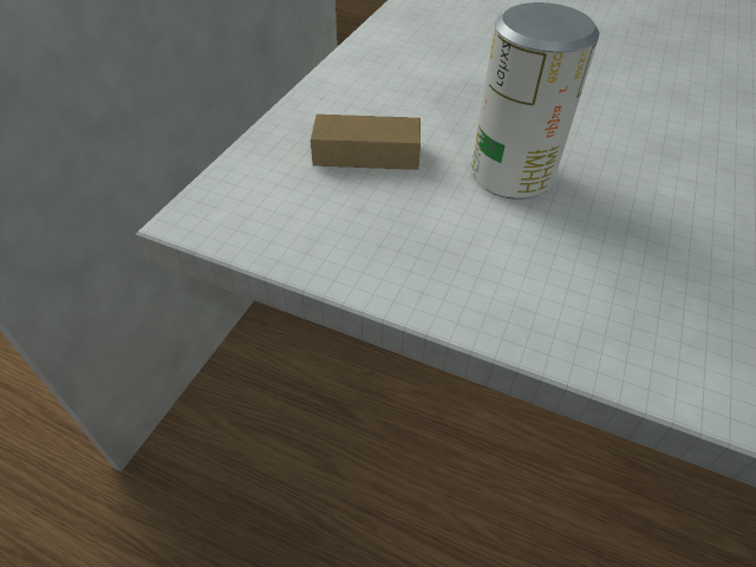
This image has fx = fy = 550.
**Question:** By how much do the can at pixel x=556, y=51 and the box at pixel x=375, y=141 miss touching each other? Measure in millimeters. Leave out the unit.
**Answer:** 41

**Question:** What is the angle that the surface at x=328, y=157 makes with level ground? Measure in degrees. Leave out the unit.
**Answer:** 90

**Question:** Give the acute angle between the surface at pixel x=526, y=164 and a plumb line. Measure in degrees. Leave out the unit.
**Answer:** 0

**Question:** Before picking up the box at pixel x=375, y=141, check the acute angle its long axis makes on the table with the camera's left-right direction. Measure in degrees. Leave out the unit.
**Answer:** 2

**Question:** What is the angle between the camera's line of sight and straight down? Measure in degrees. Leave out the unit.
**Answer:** 42

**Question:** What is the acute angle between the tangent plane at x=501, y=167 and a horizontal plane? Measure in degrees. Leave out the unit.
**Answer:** 90

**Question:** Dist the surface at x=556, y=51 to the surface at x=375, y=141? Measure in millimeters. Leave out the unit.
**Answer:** 149

